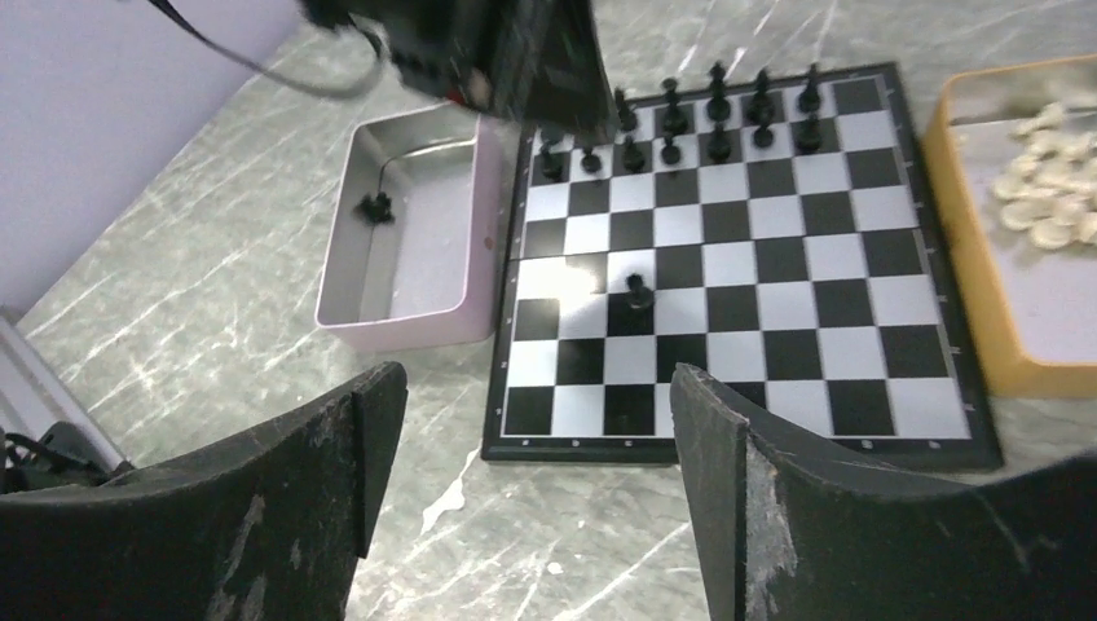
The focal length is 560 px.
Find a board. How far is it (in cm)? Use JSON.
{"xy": [783, 242], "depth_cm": 35.7}
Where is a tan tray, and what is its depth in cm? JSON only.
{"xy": [1026, 285], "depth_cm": 32.2}
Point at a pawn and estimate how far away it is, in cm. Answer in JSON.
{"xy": [672, 154], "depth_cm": 40.3}
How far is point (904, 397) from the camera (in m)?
0.299
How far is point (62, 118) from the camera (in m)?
0.535
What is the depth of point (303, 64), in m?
0.619
